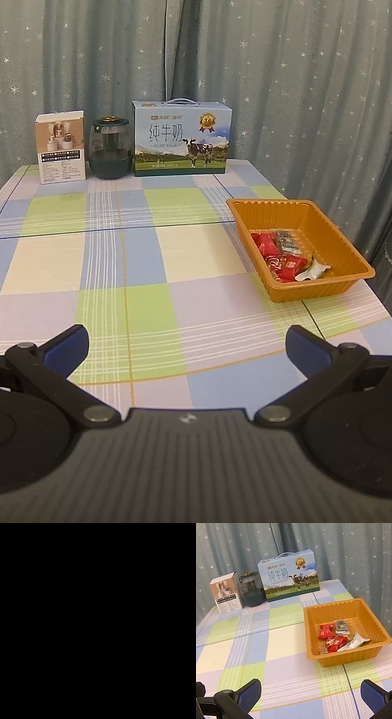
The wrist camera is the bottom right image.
Which is closer: the milk carton box at (x=289, y=578), the orange tray at (x=374, y=617)?
The nearer one is the orange tray.
Measure the width of the orange tray at (x=374, y=617) from the image. (Unit: cm)
Around 21.6 cm, I'd say.
What's nearer the camera in this picture, the checked table at (x=244, y=645) or the small white box at (x=225, y=596)?
Pretty sure it's the checked table.
Distance of the dark green jar at (x=251, y=592) from the lens, in cm?
Its depth is about 84.9 cm.
